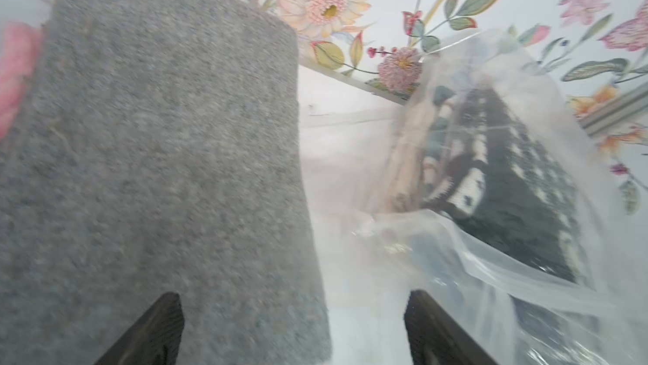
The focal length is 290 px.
**Question:** Which side of the fingers is the grey blanket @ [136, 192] on, and how far over? In cm, please. No need to be exact.
**Answer:** Left: 9 centimetres.

**Question:** Tell me the along-axis distance from the gripper's tips to the grey blanket. In cm, please. No need to be exact.
**Answer:** 8 centimetres.

